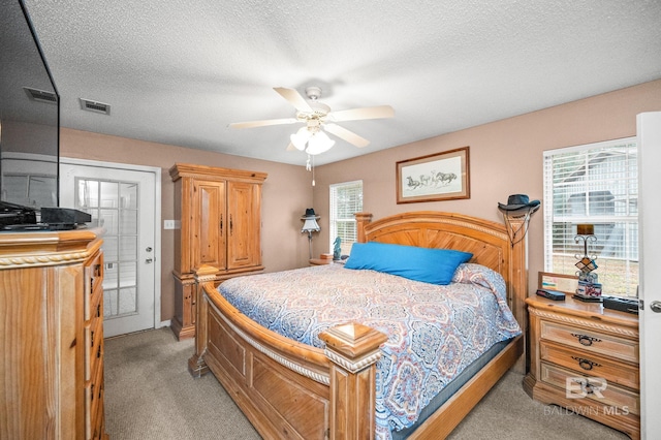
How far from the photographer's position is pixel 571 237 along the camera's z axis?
2.46 metres

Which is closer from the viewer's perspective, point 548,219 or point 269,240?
point 548,219

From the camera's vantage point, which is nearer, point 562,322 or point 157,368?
point 562,322

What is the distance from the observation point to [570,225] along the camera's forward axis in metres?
2.46

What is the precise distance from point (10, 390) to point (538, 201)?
3.29 meters

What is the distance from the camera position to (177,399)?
2.18 metres

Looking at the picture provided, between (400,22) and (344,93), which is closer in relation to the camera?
(400,22)

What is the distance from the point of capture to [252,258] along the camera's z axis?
396 centimetres

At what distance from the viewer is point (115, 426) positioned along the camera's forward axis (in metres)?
1.91

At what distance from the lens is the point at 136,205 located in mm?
3535

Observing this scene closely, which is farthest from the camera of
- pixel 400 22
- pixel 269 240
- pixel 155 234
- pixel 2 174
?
pixel 269 240

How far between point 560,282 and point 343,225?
9.60 ft

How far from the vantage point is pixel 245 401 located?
185 cm

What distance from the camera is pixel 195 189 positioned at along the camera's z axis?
137 inches

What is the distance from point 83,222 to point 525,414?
2923mm

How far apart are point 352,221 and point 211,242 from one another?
214 cm

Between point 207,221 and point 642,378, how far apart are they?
13.3 feet

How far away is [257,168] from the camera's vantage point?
4496mm

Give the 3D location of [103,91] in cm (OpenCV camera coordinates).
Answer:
(-180, -102, 220)

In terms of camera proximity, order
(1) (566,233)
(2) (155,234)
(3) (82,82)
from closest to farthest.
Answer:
(3) (82,82) → (1) (566,233) → (2) (155,234)

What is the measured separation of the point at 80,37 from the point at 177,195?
2258mm

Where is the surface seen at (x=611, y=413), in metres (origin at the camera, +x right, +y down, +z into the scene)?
(1.88, 1.30, 1.86)

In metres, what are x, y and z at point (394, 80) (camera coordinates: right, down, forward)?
(0.47, -1.03, 2.04)
